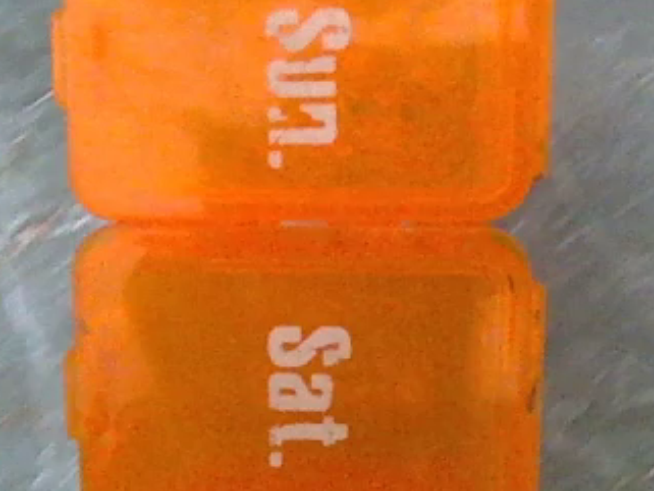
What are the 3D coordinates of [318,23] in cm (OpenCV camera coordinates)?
(-0.1, -1.7, 6.3)

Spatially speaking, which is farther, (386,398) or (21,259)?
(21,259)

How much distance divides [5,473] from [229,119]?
10.7cm

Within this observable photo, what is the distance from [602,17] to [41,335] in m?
0.104

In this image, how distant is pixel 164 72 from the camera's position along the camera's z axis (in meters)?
0.065

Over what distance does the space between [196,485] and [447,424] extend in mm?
22

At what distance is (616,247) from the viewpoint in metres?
0.113

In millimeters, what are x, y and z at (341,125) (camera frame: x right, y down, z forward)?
(1, -10, 64)

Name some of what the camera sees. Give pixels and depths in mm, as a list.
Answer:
- containers [302,345]: 66 mm
- translucent orange-and-pink plastic compartment strip [308,204]: 65 mm

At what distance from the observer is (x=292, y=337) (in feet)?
0.217

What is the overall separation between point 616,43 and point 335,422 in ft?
0.241

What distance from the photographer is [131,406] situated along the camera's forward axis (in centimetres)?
6.8

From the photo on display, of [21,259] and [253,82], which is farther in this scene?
[21,259]

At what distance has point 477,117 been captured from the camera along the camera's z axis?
63 millimetres

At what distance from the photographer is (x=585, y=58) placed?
0.113 m

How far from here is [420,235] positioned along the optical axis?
6.6 cm

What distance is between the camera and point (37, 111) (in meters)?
0.136
